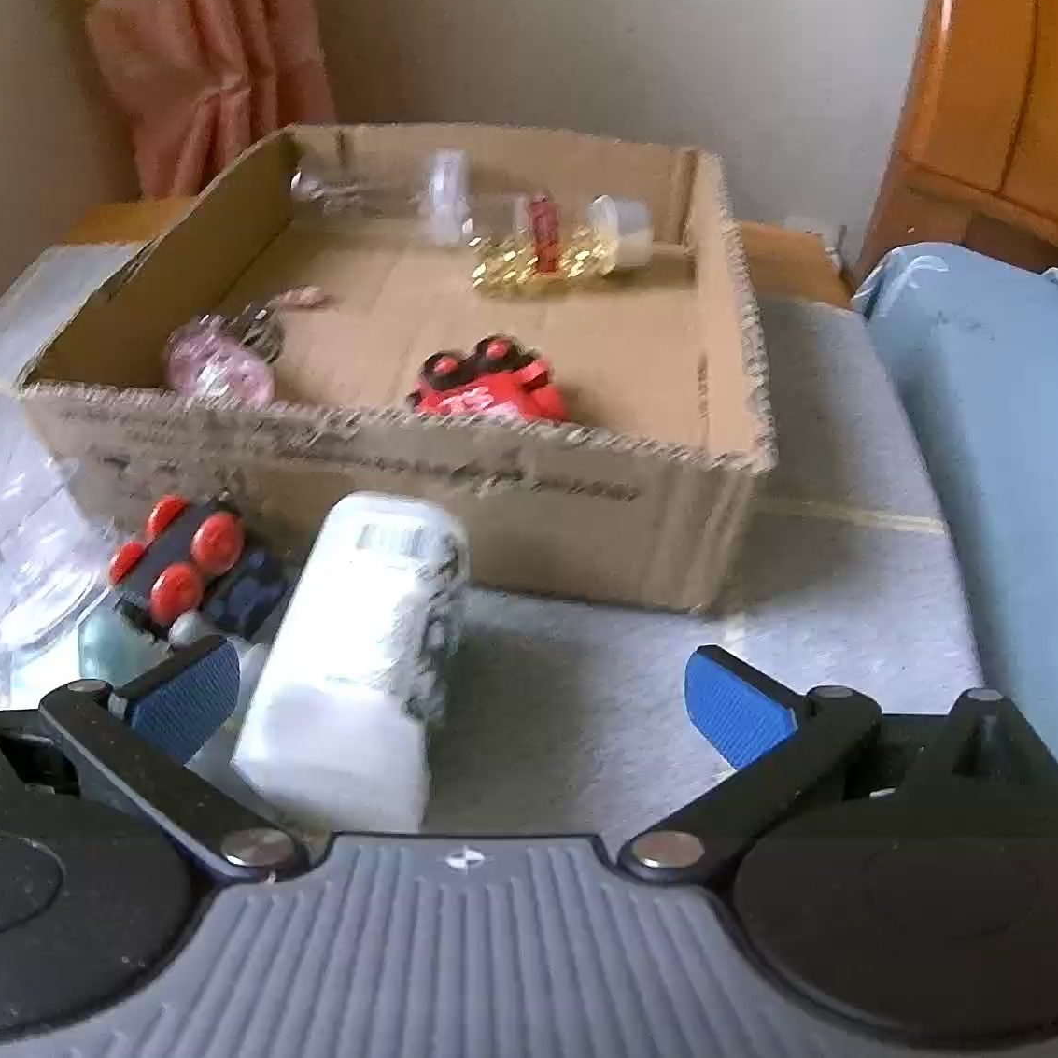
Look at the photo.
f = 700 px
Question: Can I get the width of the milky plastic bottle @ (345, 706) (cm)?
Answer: 4.3 centimetres

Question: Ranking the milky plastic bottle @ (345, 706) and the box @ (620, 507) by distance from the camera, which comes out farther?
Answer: The box

